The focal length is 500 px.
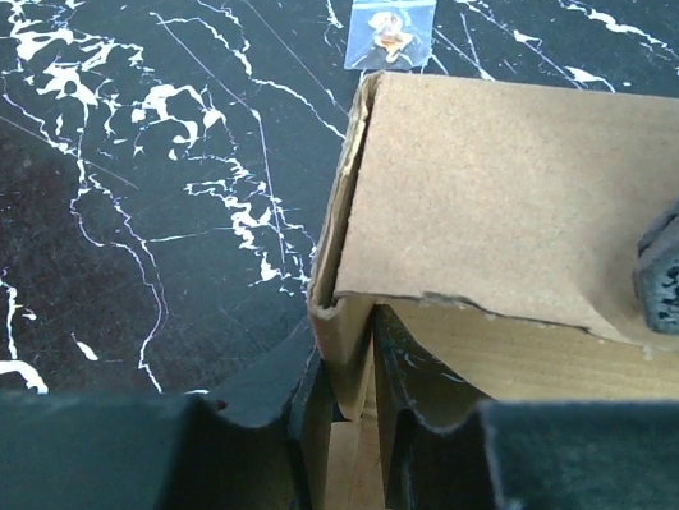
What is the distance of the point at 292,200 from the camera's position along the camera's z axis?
0.641ft

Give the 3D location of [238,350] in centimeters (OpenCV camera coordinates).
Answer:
(-3.4, 3.2, 16.9)

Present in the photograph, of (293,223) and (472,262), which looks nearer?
(472,262)

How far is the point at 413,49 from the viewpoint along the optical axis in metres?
0.227

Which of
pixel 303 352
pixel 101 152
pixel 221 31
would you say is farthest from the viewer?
pixel 221 31

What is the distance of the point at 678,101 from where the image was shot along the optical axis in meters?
0.087

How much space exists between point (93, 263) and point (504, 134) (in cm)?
16.0

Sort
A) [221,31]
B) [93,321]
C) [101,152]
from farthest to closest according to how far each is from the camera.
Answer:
1. [221,31]
2. [101,152]
3. [93,321]

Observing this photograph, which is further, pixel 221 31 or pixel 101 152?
pixel 221 31

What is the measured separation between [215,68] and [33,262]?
0.115 metres

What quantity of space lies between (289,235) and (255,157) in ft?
0.134

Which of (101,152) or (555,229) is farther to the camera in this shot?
(101,152)

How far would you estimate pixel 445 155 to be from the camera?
89 millimetres

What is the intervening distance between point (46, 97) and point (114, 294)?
115 mm

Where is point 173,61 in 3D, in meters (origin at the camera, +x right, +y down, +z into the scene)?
(-0.079, -0.092, 0.238)

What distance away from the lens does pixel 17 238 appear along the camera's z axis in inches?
7.82

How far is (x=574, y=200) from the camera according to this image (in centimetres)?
8.2

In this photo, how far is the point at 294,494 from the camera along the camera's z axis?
59mm

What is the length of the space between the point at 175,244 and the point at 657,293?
0.164 metres

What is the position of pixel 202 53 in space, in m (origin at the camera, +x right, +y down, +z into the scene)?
(-0.065, -0.097, 0.240)

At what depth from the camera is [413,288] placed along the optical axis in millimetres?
79

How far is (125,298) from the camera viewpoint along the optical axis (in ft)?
0.597

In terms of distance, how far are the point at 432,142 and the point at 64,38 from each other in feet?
0.791
